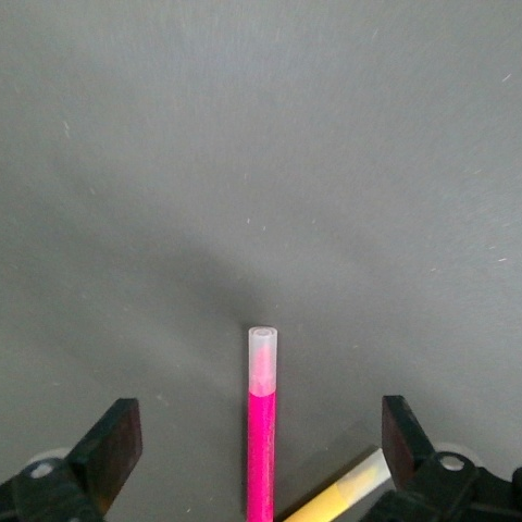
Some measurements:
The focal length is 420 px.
**Question:** In the wrist camera, up or down from the end effector centerline, how far is the pink marker seen at (261, 456), in cm?
**Answer:** I'd say 5.7 cm down.

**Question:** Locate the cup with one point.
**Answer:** I can't tell, because I don't see any cup.

